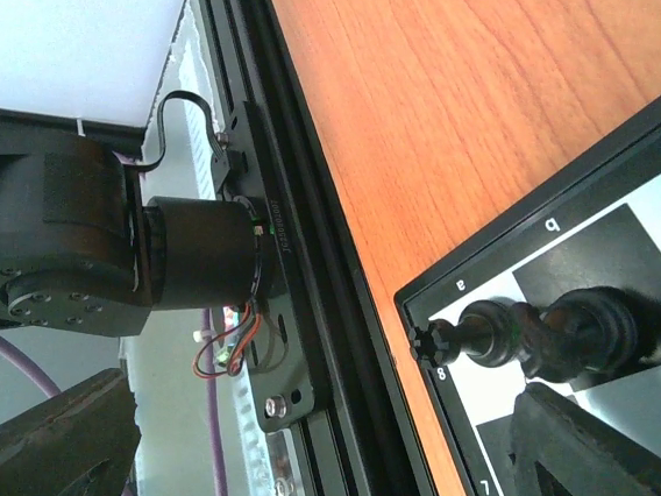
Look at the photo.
Question: Which one is deeper in the image, pixel 139,167 or pixel 655,188?
Answer: pixel 139,167

Question: Which one is deeper in the image, pixel 483,413 or pixel 37,45?
Answer: pixel 37,45

Question: Which one is deeper in the image, pixel 311,282 or pixel 33,13?
Answer: pixel 33,13

